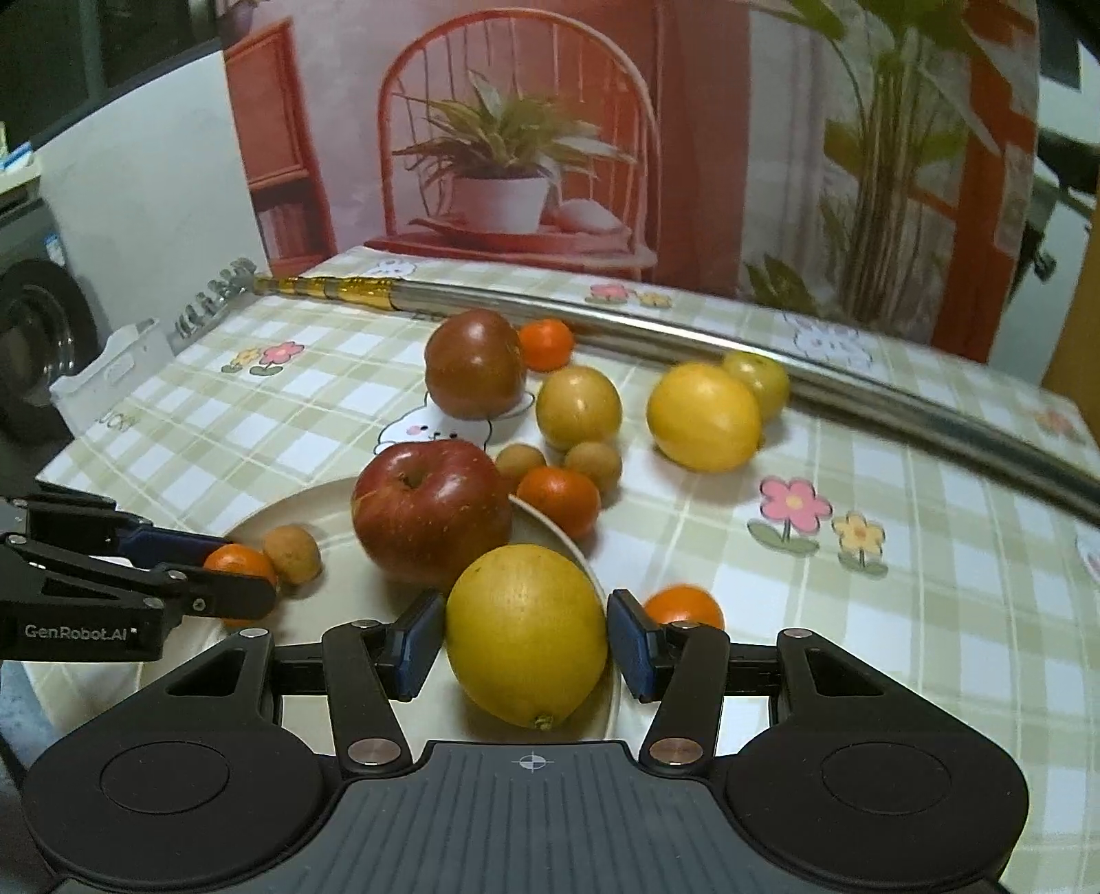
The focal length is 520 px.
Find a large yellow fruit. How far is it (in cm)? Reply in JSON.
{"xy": [524, 616], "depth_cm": 12.8}
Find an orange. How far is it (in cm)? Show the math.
Location: (563, 494)
Edge pixels: (530, 470), (595, 520)
Size in pixels = sqrt((595 - 530)**2 + (520 - 470)**2) = 82 px
Actual size ~ 3.7 cm
Depth = focal length * actual size / size in pixels = 520 * 3.7 / 82 = 23.5 cm
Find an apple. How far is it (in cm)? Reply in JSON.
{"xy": [430, 507], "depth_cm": 18.4}
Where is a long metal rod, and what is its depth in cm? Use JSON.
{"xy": [868, 405], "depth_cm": 27.5}
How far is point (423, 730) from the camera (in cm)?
17.3
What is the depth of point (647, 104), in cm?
48.5
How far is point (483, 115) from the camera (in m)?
0.562
